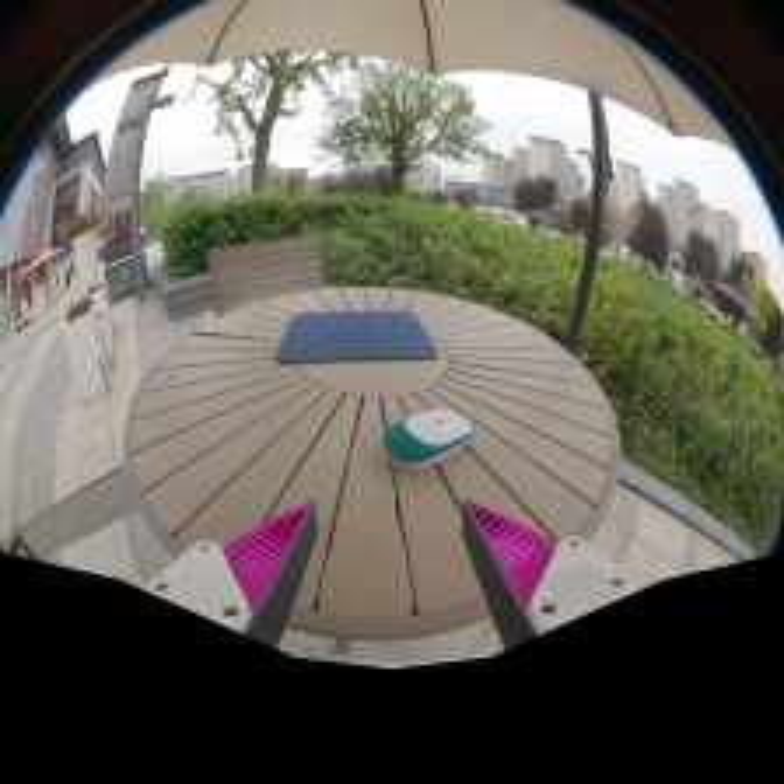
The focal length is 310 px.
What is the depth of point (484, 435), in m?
0.336
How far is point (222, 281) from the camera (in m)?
0.979
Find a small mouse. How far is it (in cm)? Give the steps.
Position in the image: (421, 439)
Edges: (416, 413), (440, 460)
Size in pixels = sqrt((440 - 416)**2 + (460 - 413)**2) = 53 px
Real size ~ 5.3 cm
Distance from the camera = focal length * real size / size in pixels = 310 * 5.3 / 53 = 31.0 cm
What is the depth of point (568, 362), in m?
0.515
